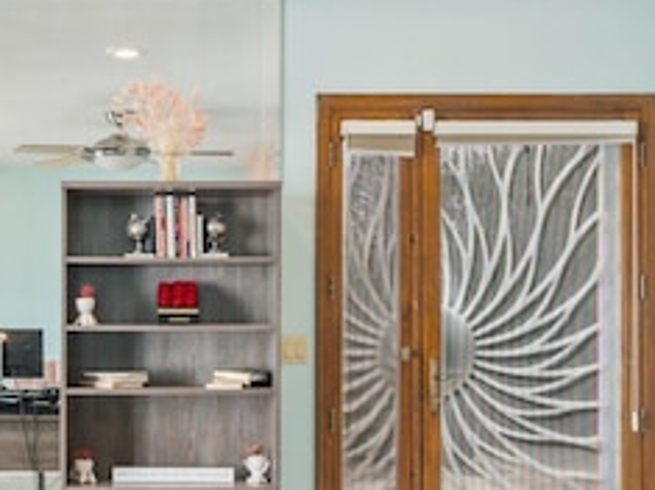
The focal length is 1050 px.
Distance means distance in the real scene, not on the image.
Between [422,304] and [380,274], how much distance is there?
206mm

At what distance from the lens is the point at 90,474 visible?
401cm

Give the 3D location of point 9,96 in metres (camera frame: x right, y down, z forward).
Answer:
(-1.31, -0.62, 4.29)

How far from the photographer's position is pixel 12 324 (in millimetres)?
4101

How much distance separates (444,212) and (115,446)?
64.1 inches

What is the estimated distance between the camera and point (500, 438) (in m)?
4.38

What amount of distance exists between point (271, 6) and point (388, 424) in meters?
1.74

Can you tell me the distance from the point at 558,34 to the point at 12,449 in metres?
2.75

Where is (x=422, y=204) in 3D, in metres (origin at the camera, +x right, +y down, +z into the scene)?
(0.36, -0.15, 4.38)

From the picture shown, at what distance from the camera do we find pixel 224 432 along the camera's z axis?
4202 mm

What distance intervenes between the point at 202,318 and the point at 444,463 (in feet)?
3.72

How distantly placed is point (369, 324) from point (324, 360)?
24 centimetres

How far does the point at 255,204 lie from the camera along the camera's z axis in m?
4.27

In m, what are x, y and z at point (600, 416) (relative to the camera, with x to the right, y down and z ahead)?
(1.09, 0.71, 4.48)

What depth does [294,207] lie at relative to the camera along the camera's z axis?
14.1ft

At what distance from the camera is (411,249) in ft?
14.3

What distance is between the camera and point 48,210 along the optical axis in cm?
417

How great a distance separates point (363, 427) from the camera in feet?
14.0
